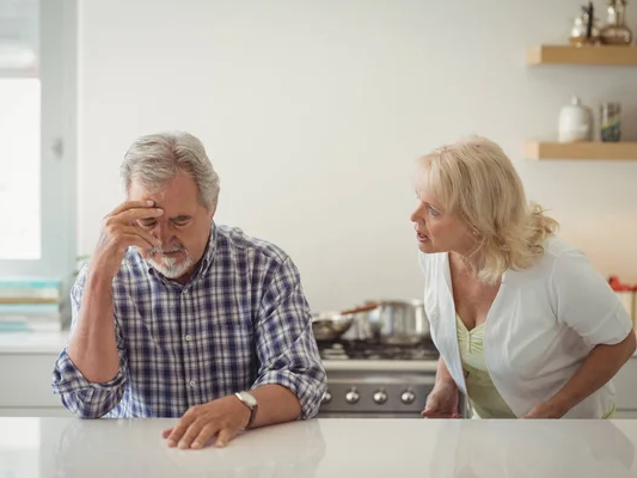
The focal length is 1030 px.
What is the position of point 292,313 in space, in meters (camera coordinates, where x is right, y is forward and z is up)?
(-0.06, 2.31, -0.17)

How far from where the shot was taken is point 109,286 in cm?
219

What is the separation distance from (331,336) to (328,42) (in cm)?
111

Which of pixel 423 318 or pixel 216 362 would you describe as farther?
pixel 423 318

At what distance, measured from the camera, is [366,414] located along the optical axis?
337cm

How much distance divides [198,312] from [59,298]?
1546 mm

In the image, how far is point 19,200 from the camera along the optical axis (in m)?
3.98

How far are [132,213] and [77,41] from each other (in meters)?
1.93

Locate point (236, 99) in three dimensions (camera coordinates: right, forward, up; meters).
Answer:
(-0.31, 3.88, 0.53)

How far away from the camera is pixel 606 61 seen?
12.3ft

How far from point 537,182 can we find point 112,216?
218 centimetres

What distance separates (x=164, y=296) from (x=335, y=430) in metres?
0.55

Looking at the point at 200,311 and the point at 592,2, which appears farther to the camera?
the point at 592,2

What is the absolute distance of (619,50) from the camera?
373 cm

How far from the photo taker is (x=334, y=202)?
3925 mm

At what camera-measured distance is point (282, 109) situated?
388cm

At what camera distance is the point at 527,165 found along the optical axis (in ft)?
12.9

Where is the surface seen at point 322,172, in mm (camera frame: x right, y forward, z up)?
(14, 3913, 253)

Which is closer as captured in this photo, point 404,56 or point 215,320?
point 215,320

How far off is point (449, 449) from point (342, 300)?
2051mm

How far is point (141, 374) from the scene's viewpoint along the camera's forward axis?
7.69 ft
